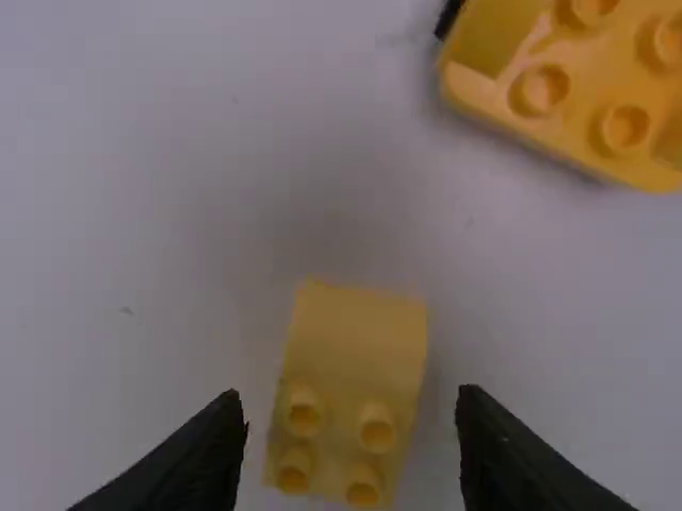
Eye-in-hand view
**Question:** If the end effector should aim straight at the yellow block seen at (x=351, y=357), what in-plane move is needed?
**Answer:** Shift 0.000 meters left and 0.015 meters up.

